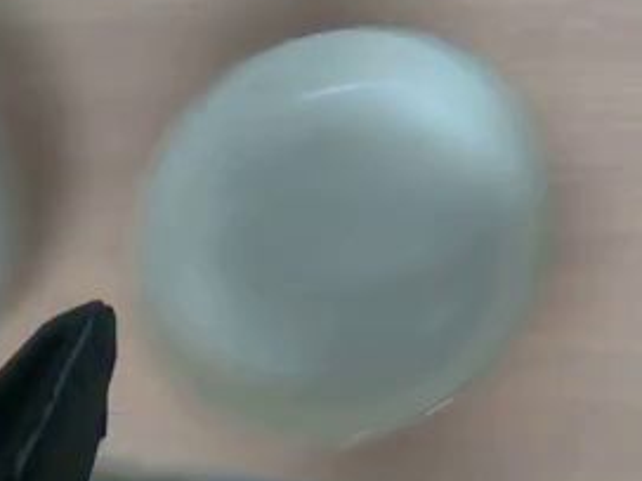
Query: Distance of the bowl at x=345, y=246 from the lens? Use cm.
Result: Somewhere near 28.6 cm.
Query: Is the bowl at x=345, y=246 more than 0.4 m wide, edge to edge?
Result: no
